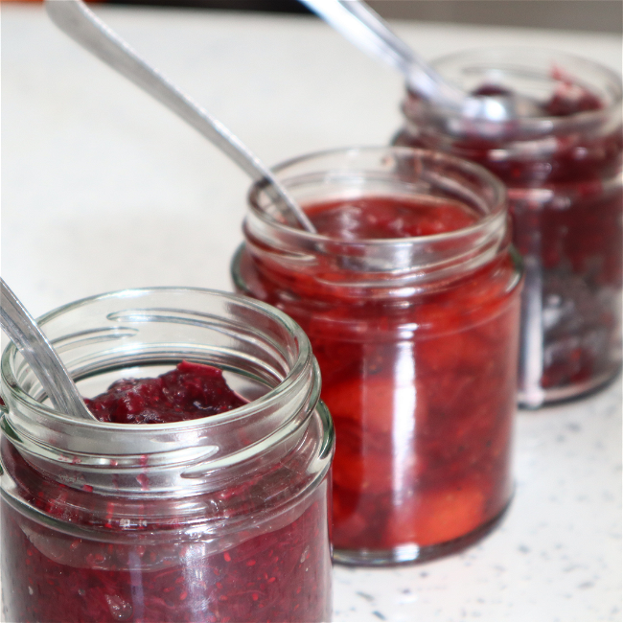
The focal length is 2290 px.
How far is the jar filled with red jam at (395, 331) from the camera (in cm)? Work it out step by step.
Endpoints: (377, 147), (377, 565)
Real size ~ 9.9 cm
Size in pixels = 565 - 147 = 418 px
Distance from the camera = focal length * real size / size in pixels = 2290 * 9.9 / 418 = 54.2 cm
